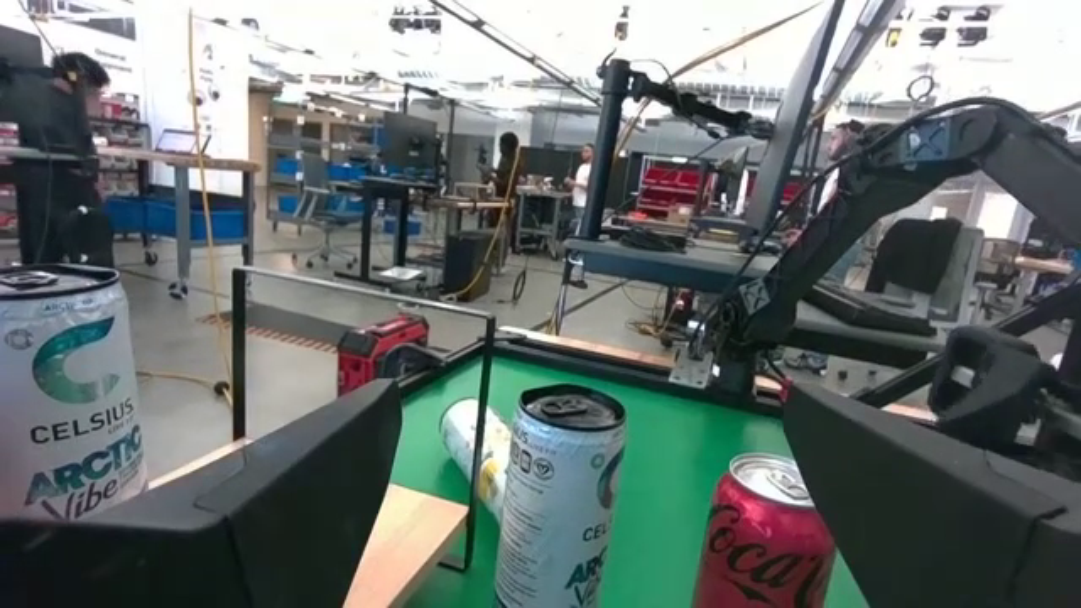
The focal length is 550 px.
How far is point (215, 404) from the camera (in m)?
2.463
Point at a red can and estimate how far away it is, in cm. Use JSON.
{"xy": [767, 548], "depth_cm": 26.2}
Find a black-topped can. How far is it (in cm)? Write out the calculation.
Position in the image: (568, 431)
Edges: (506, 492), (614, 505)
Size in pixels = sqrt((614 - 506)^2 + (505 - 492)^2) = 109 px
Actual size ≈ 5.2 cm
Distance = focal length * actual size / size in pixels = 550 * 5.2 / 109 = 26.2 cm
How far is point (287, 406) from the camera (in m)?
2.532
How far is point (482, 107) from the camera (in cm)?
518.3
